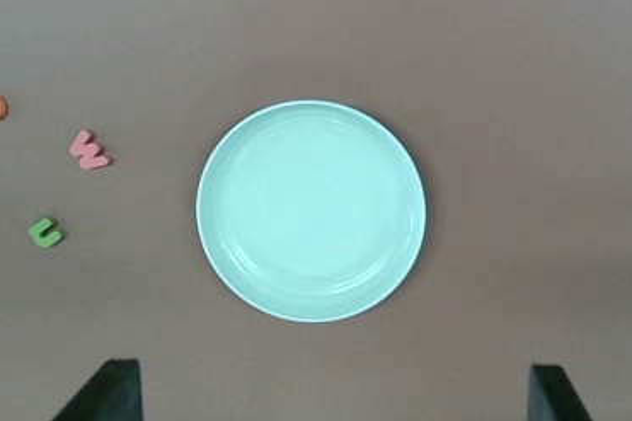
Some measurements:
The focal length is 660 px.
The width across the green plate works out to 20.0 cm.
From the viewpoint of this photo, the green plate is 59.1 cm away.
